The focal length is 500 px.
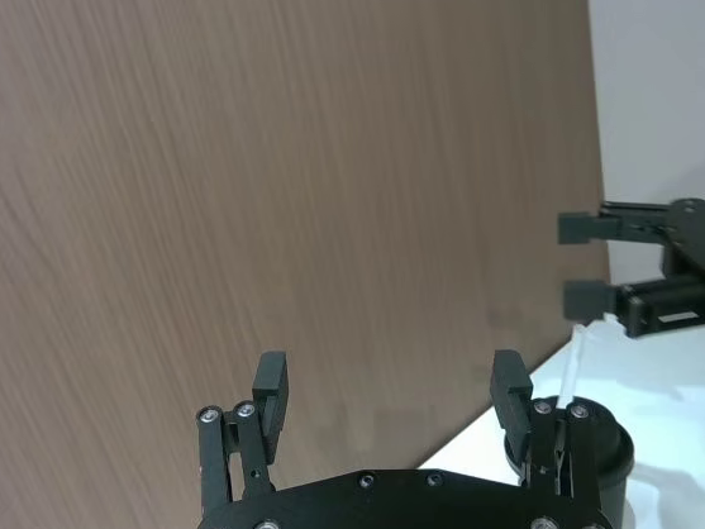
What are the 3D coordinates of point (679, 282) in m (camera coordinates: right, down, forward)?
(0.144, 0.008, 0.212)

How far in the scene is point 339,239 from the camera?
42.5 centimetres

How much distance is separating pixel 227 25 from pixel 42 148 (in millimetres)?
146

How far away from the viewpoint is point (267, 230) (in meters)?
0.381

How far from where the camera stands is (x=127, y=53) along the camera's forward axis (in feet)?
1.014

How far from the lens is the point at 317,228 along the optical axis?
40.9 cm

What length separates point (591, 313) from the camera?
22.7 centimetres

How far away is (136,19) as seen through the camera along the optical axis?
0.310m

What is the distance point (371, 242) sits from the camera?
0.447 meters

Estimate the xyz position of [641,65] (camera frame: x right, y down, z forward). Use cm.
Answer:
(36.5, -25.2, 61.1)

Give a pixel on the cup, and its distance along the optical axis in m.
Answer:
[608, 447], 0.327 m

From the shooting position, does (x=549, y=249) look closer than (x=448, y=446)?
No

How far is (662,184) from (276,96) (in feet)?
1.763

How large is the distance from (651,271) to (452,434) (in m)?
0.391

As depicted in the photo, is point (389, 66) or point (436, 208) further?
point (436, 208)

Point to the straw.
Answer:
(571, 365)

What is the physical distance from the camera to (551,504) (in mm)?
119

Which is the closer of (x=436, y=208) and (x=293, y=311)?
(x=293, y=311)

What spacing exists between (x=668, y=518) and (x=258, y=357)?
35.3 centimetres
